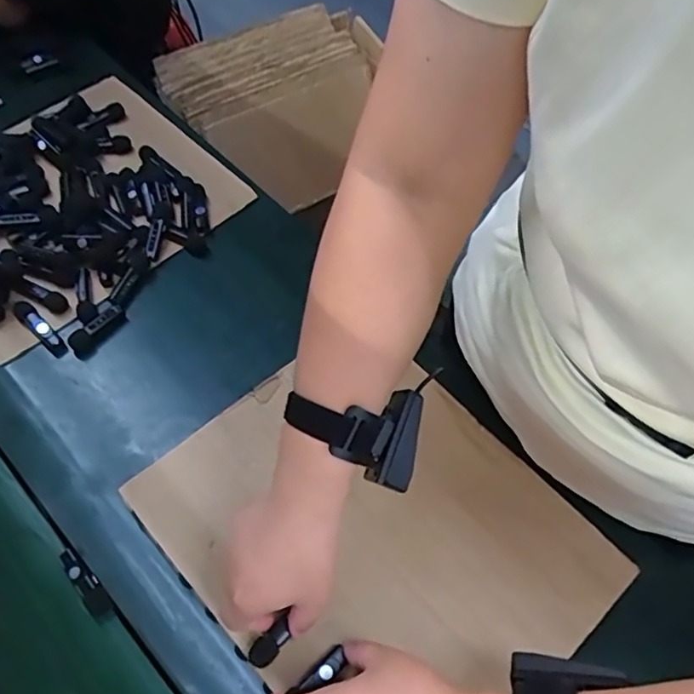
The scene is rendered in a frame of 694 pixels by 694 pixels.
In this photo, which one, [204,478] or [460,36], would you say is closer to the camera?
[460,36]

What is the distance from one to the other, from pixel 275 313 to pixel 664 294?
0.43 m

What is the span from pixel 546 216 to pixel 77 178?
0.60 metres

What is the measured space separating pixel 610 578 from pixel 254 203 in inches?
21.29

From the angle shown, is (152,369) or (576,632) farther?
(152,369)

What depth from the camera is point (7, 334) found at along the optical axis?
0.59 m

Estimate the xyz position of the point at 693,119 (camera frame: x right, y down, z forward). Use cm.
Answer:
(11.6, -7.6, 21.2)

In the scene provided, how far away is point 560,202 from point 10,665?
1.664ft

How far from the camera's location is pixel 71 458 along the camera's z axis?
0.53m

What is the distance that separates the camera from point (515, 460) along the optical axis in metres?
0.56

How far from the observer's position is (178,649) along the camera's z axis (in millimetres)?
456

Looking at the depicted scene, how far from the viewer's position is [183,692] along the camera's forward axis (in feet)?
1.47

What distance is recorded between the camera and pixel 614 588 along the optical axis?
501mm

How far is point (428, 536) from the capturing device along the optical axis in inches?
20.56

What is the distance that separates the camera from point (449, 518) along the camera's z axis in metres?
0.53

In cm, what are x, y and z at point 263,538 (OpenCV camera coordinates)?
(-5.7, 13.0, 38.5)

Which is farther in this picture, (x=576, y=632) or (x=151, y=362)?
(x=151, y=362)

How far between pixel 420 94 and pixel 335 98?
729 millimetres

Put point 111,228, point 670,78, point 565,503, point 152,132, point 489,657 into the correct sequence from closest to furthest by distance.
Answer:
point 670,78
point 489,657
point 565,503
point 111,228
point 152,132

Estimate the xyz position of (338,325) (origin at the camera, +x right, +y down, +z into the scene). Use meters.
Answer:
(-0.006, -0.012, 0.360)

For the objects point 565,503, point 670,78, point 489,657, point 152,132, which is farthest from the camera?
point 152,132

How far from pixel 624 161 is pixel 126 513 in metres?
0.47

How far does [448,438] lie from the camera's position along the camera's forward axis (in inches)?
22.00
